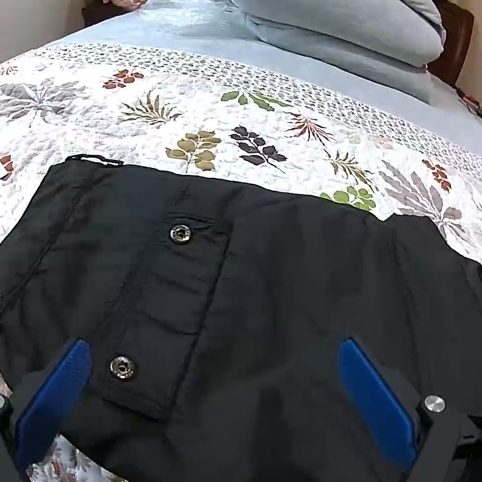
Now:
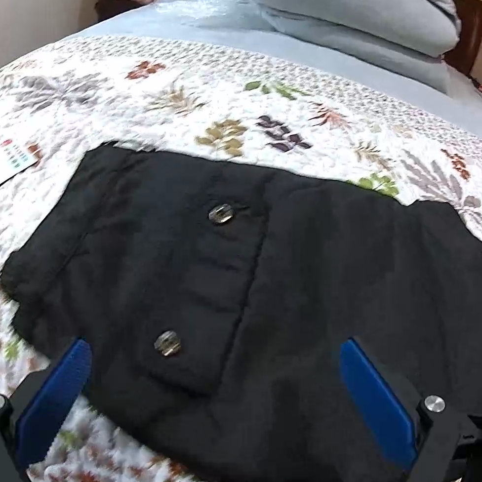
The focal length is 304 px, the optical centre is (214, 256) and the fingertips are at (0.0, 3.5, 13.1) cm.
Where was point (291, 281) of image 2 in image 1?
[251, 302]
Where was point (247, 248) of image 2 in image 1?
[208, 268]
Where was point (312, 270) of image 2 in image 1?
[275, 290]
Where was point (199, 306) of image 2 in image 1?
[156, 328]
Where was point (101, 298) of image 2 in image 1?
[61, 317]
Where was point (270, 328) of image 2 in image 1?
[230, 349]
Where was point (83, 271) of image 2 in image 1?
[43, 290]
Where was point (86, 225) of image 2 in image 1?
[47, 242]
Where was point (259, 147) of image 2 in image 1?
[231, 160]
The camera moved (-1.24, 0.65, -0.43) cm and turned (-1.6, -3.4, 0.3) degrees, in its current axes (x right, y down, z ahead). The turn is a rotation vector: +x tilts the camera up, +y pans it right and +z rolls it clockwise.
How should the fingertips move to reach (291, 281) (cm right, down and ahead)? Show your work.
Match in image 1: (251, 302)
Lens distortion: too large to triangulate
Depth by eye ≈ 17.1 cm
Right of the camera = (x − centre x) × depth / focal length = (291 − 214) × 17.1 / 304 = 4.3 cm
Down from the camera = (y − centre y) × depth / focal length = (281 − 256) × 17.1 / 304 = 1.4 cm
From the fingertips = (right, down, depth) − fingertips = (4.3, 1.4, 17.1) − (0.0, 3.5, 13.1) = (4.3, -2.1, 4.0) cm
Would the fingertips close on that exact spot? no
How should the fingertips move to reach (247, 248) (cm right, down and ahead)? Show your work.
Match in image 1: (208, 268)
Lens distortion: small
With the camera's turn undone = (208, 268) rotated by (1.6, 3.4, -0.3) degrees = (226, 259)
Parallax in x = 226 − 247 = -21 px
Pixels from centre = 226 − 214 = 12 px
Depth = (focal length × move right − pixels from centre × move ahead) / parallax = (304 × (-1.24) − 12 × (-0.43)) / (-21) = (-376.96 − (-5.16)) / (-21) = -371.8 / (-21) = 17.7 cm
Right of the camera = (x − centre x) × depth / focal length = (247 − 214) × 17.7 / 304 = 1.9 cm
Down from the camera = (y − centre y) × depth / focal length = (248 − 256) × 17.7 / 304 = -0.5 cm
From the fingertips = (right, down, depth) − fingertips = (1.9, -0.5, 17.7) − (0.0, 3.5, 13.1) = (1.9, -4.0, 4.6) cm
Would the fingertips close on that exact spot? no
